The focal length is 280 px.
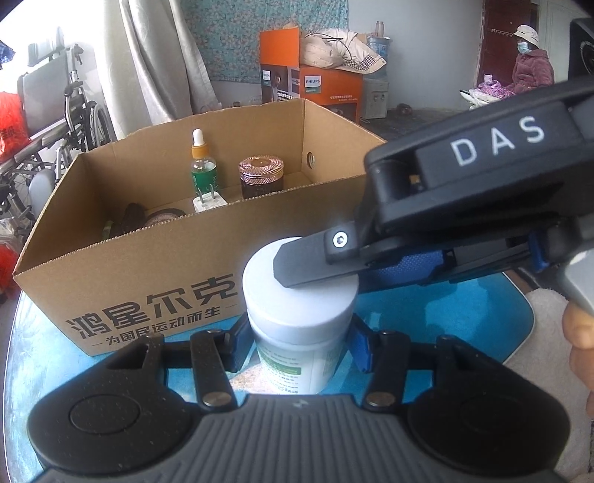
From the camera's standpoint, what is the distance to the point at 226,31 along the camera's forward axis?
1.385 m

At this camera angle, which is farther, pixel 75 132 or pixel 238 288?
pixel 75 132

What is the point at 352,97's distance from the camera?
139.0 centimetres

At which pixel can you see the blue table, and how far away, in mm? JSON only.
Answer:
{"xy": [463, 316], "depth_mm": 230}

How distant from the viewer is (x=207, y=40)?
1378mm

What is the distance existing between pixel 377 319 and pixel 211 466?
21.1cm

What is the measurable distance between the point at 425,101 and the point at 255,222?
10.458ft

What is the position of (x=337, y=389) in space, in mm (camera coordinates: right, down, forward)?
(28, 101, 186)

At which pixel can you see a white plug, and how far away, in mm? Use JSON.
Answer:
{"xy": [209, 200], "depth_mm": 271}

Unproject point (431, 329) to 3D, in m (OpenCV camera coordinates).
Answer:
(0.119, 0.068, 0.221)

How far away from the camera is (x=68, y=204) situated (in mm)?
206

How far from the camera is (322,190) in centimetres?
17.3

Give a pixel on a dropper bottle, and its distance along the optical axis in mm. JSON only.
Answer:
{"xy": [202, 167], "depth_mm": 315}

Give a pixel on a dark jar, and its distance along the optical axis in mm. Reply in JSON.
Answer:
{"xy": [261, 178], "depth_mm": 325}

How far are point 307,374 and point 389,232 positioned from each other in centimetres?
10.2

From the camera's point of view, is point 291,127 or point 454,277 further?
point 291,127

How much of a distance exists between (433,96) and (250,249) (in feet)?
10.857

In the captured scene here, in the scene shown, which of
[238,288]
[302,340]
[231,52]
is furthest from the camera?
[231,52]

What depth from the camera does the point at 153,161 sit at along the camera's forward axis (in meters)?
0.309

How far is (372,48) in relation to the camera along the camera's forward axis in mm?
1710

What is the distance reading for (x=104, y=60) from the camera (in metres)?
0.738

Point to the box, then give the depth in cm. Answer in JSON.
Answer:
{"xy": [148, 260], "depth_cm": 15.3}
